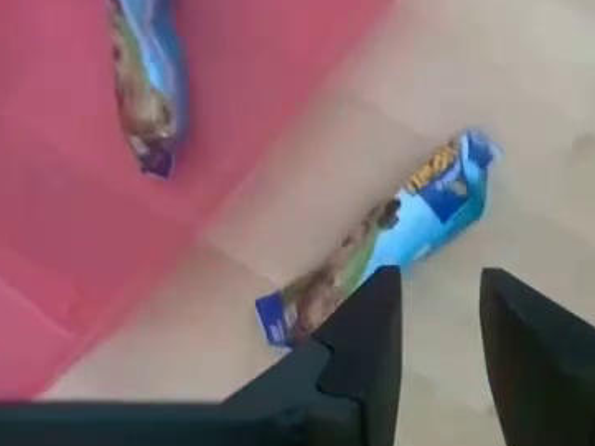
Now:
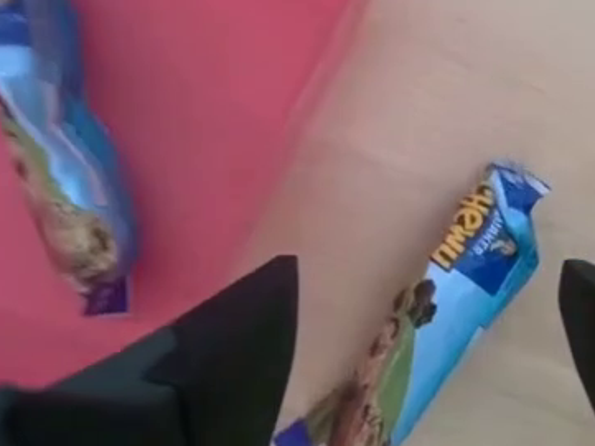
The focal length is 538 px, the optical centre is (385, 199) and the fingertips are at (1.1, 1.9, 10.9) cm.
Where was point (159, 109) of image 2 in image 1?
[223, 35]
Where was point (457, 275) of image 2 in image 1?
[419, 200]
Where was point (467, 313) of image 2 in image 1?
[420, 231]
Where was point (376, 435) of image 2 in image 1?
[334, 299]
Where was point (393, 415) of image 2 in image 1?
[349, 287]
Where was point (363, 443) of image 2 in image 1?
[323, 304]
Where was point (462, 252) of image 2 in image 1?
[426, 184]
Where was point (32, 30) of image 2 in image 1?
out of view
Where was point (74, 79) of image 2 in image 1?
out of view
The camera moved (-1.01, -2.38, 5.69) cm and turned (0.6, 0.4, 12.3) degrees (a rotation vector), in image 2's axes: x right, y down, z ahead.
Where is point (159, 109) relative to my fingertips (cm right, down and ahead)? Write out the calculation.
In image 1: (223, 35)
Lens distortion: small
Corrected for the turn = (223, 35) rotated by (-0.6, -0.4, -12.3) degrees = (189, 79)
Shift in x = 189 − 159 = 30 px
Pixels from centre = 189 − 385 = -196 px
Depth = (focal length × move right − pixels from centre × move ahead) ÷ shift = (538 × (-1.01) − (-196) × 5.69) ÷ 30 = (-543.38 − (-1115.24)) ÷ 30 = 571.86 ÷ 30 = 19.1 cm
Right of the camera = (x − centre x) × depth ÷ focal length = (159 − 385) × 19.1 ÷ 538 = -8.0 cm
Down from the camera = (y − centre y) × depth ÷ focal length = (109 − 199) × 19.1 ÷ 538 = -3.2 cm
Offset = (right, down, depth) − fingertips = (-8.0, -3.2, 19.1) − (1.1, 1.9, 10.9) = (-9.1, -5.1, 8.2) cm
Between the fingers? no
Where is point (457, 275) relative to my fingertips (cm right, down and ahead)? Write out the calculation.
In image 1: (419, 200)
Lens distortion: small
Corrected for the turn = (419, 200) rotated by (-0.6, -0.4, -12.3) degrees = (415, 199)
Shift in y = 199 − 275 = -76 px
Pixels from centre = 199 − 199 = 0 px
Depth = (focal length × move down − pixels from centre × move ahead) ÷ shift = (538 × (-2.38) − 0 × 5.69) ÷ (-76) = (-1280.44 − 0) ÷ (-76) = -1280.44 ÷ (-76) = 16.8 cm
Right of the camera = (x − centre x) × depth ÷ focal length = (457 − 385) × 16.8 ÷ 538 = 2.2 cm
Down from the camera = (y − centre y) × depth ÷ focal length = (275 − 199) × 16.8 ÷ 538 = 2.4 cm
Offset = (right, down, depth) − fingertips = (2.2, 2.4, 16.8) − (1.1, 1.9, 10.9) = (1.1, 0.5, 5.9) cm
Between the fingers? no
